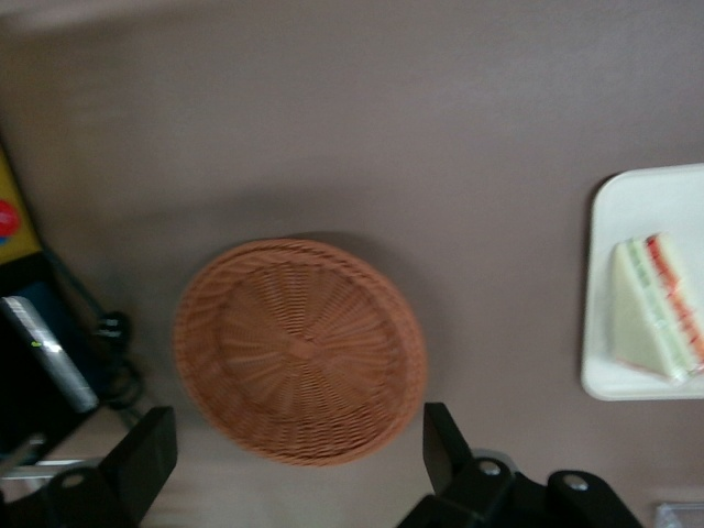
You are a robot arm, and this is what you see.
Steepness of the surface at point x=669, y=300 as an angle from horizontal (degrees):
53
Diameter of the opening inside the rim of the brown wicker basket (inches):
10.8
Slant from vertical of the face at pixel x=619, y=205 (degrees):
88
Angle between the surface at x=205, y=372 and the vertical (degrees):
34
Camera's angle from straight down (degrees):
20
